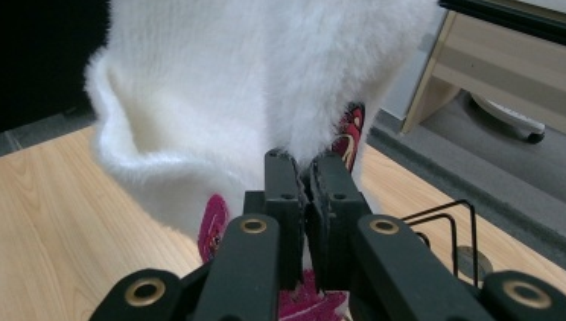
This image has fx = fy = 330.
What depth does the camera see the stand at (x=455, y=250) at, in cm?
I'd say 44 cm.
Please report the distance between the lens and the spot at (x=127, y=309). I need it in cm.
Maybe 5 cm.
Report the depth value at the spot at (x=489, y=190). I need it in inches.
54 in.
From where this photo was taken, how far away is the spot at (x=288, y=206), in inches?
Somewhere near 3 in.
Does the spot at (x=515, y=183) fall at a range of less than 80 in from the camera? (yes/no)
yes
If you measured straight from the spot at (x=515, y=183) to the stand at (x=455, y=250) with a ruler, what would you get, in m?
Estimated: 1.25 m.
